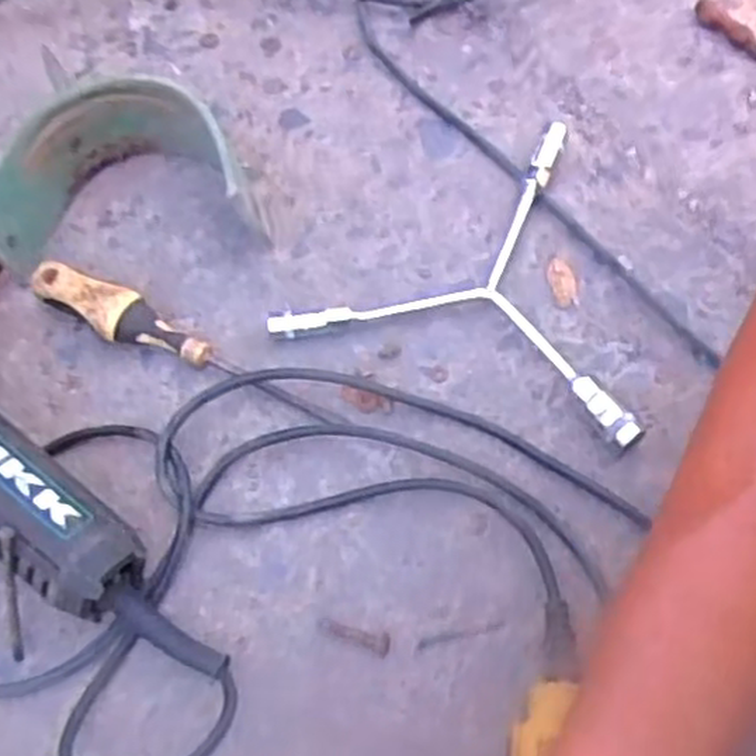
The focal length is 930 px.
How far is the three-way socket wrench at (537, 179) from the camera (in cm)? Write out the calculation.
Edge pixels: (269, 318), (643, 431)
Physical size parallel to the image plane ≈ 24.7 cm
Apparent size = sqrt((643 - 269)^2 + (431 - 318)^2) = 391 px
Depth = focal length * physical size / apparent size = 930 * 24.7 / 391 = 58.7 cm
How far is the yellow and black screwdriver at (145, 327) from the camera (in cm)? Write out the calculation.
Edge pixels: (51, 305), (335, 414)
Physical size parallel to the image plane ≈ 18.1 cm
Apparent size = sqrt((335 - 51)^2 + (414 - 305)^2) = 304 px
Depth = focal length * physical size / apparent size = 930 * 18.1 / 304 = 55.4 cm
